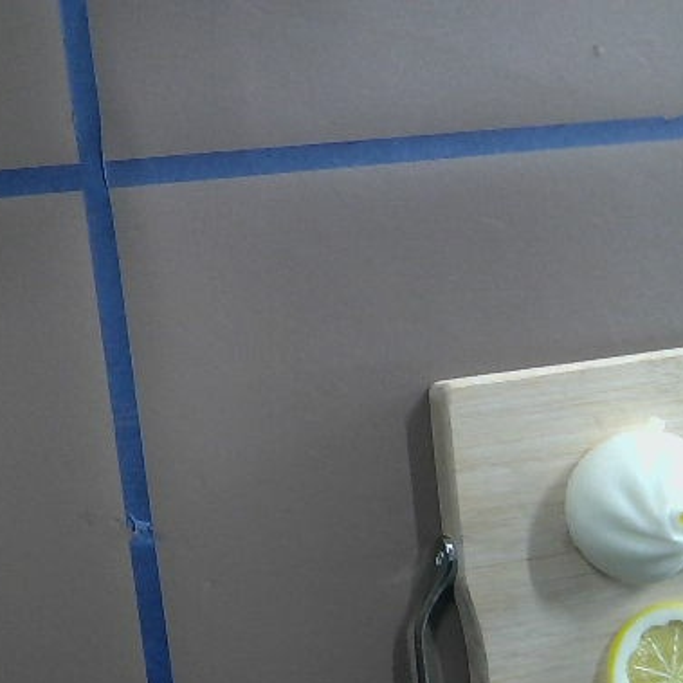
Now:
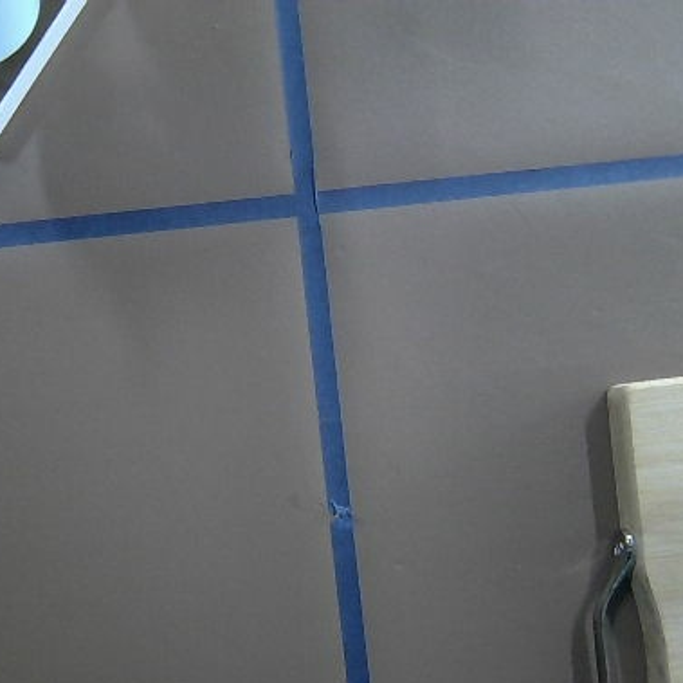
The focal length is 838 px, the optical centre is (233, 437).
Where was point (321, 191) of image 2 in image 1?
[111, 161]
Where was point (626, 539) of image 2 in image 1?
[447, 548]
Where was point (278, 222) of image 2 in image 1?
[61, 196]
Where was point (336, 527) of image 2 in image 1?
[135, 544]
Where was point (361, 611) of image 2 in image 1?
[165, 637]
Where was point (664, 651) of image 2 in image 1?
[485, 665]
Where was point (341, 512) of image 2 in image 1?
[141, 528]
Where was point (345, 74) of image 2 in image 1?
[135, 24]
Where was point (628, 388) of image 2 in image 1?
[448, 386]
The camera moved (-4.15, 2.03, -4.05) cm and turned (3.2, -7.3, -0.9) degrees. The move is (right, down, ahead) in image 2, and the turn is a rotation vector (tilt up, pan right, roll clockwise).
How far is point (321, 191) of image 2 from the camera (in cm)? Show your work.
Same point in image 1: (111, 161)
Lens distortion: small
Corrected for the turn = (111, 161) rotated by (-3.2, 7.3, 0.9) degrees = (224, 213)
Disparity in x = 224 − 321 = -97 px
Pixels from centre = 224 − 233 = -9 px
Depth = (focal length × move right − pixels from centre × move ahead) / disparity = (838 × (-4.15) − (-9) × (-4.05)) / (-97) = (-3477.7 − 36.45) / (-97) = -3514.15 / (-97) = 36.2 cm
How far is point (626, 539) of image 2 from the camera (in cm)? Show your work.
Same point in image 1: (447, 548)
Lens distortion: small
Corrected for the turn = (447, 548) rotated by (-3.2, 7.3, 0.9) degrees = (566, 606)
Disparity in y = 606 − 539 = 67 px
Pixels from centre = 606 − 437 = 169 px
Depth = (focal length × move down − pixels from centre × move ahead) / disparity = (838 × 2.03 − 169 × (-4.05)) / 67 = (1701.14 − (-684.45)) / 67 = 2385.59 / 67 = 35.6 cm
